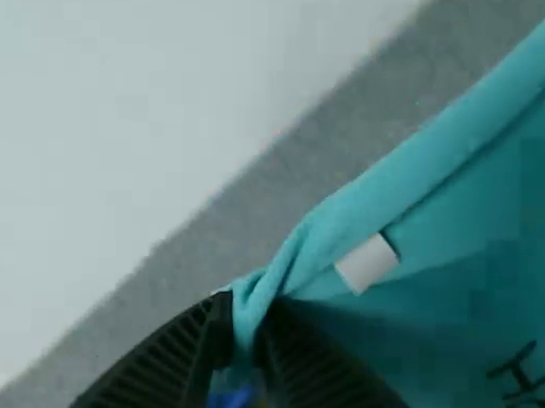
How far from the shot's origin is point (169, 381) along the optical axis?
95 mm

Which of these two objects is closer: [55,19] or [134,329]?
[55,19]

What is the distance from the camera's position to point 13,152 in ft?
1.533

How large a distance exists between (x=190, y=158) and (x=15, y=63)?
7.45 inches

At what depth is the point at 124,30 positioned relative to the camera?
1.509 ft

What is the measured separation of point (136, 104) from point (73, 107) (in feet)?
0.199

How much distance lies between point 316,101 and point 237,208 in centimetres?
15.2

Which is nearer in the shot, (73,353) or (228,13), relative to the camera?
(228,13)

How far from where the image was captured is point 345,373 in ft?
0.319

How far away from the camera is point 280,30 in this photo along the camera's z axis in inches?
20.21

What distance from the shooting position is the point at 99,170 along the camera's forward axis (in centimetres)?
50.5

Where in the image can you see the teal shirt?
(426,254)

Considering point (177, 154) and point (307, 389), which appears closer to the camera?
point (307, 389)

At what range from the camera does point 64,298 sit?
0.555m

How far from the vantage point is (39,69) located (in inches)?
17.61

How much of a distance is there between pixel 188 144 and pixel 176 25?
12.2cm

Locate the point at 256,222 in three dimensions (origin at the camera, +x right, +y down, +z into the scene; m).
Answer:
(-0.017, 0.020, 0.496)

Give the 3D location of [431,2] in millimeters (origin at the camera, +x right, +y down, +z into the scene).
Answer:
(172, -218, 531)
